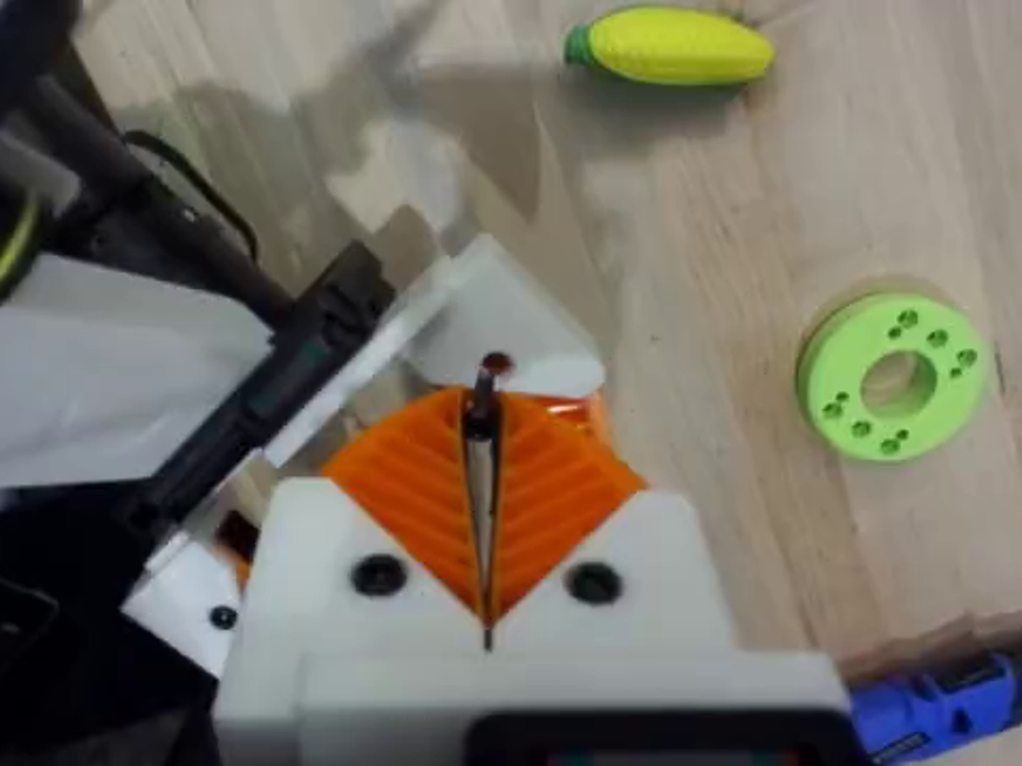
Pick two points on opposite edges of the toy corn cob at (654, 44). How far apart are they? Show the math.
Physical size ≈ 9.2 cm
Opposite edges: (567, 37), (773, 55)
Apparent size = sqrt((773 - 567)^2 + (55 - 37)^2) = 207 px
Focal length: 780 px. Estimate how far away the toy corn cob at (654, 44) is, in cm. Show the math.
Depth = focal length * physical size / apparent size = 780 * 9.2 / 207 = 34.7 cm
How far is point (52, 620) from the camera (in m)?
1.548
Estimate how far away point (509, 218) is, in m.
0.392
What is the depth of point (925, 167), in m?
0.379
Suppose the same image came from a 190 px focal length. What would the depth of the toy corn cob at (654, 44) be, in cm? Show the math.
Depth = focal length * physical size / apparent size = 190 * 9.2 / 207 = 8.4 cm
